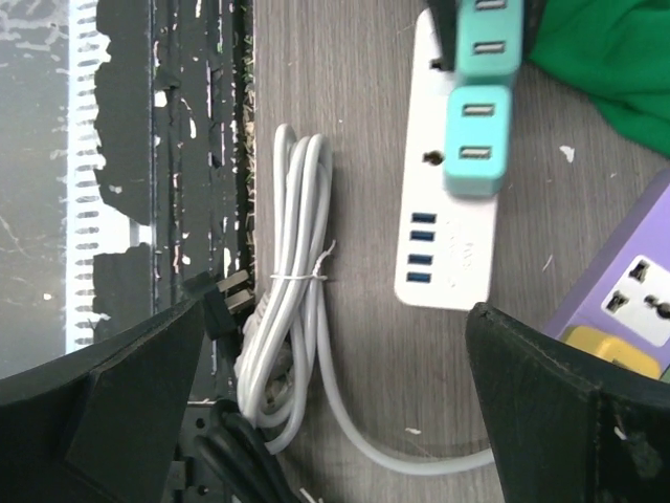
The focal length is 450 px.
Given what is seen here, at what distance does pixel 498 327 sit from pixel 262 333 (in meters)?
0.145

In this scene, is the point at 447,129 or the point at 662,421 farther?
the point at 447,129

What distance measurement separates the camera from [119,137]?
31.3cm

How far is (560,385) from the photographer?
0.275ft

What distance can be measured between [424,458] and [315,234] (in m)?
0.144

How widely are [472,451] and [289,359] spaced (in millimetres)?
117

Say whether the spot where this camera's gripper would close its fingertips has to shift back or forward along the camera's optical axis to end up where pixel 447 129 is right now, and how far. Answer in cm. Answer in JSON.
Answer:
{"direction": "forward", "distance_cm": 5.0}

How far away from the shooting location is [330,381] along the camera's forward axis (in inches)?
10.01

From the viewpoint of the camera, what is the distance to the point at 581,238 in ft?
0.832

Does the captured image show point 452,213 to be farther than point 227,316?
No

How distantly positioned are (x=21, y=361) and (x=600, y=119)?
403 millimetres

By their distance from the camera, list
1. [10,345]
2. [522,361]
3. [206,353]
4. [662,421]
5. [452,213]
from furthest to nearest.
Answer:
[10,345], [206,353], [452,213], [522,361], [662,421]

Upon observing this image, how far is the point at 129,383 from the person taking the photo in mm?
100

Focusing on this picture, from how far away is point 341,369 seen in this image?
273 millimetres

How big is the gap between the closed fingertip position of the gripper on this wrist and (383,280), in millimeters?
128

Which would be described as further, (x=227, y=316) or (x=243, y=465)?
(x=227, y=316)

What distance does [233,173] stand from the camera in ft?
0.977

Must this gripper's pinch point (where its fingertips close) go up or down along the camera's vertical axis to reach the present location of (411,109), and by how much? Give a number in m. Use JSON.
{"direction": "up", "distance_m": 0.096}

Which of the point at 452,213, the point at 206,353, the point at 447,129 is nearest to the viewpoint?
the point at 447,129

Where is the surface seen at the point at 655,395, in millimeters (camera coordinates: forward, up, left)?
(70, -23, -51)

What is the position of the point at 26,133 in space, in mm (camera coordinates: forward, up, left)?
(328, 85, 223)

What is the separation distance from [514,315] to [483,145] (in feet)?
0.364

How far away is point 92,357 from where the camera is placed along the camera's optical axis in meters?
0.096

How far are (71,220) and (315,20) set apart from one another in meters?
0.215

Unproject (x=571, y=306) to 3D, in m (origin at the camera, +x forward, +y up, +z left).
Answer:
(0.234, -0.029, -0.124)

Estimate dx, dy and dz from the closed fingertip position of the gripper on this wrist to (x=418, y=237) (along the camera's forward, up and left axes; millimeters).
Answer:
(90, 27, -45)

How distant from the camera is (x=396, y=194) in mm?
276
